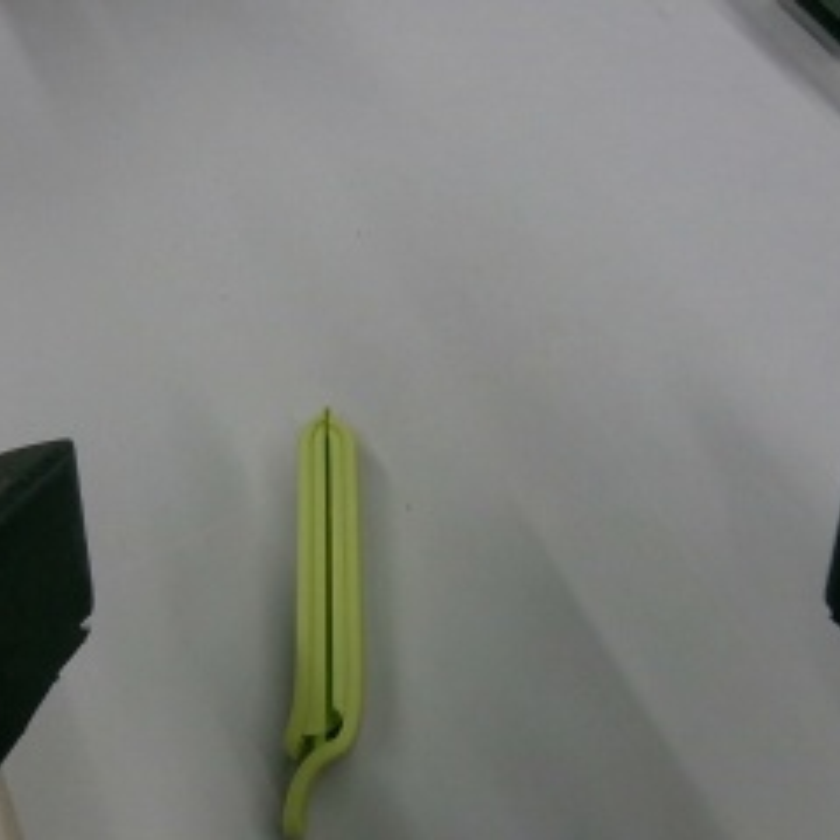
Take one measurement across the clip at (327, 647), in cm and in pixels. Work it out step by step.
Physical size ≈ 5.8 cm
Edges: (321, 776), (338, 416)
Size in the image = sqrt((338 - 321)^2 + (776 - 416)^2) = 360 px
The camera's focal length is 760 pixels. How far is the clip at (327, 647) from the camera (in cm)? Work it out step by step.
Distance from the camera = focal length * physical size / size in the image = 760 * 5.8 / 360 = 12.2 cm
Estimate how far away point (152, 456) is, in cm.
14.5
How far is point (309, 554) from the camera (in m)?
0.125
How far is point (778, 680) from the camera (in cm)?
12.8
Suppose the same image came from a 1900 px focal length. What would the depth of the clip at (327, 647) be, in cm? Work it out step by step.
Distance from the camera = focal length * physical size / size in the image = 1900 * 5.8 / 360 = 30.6 cm
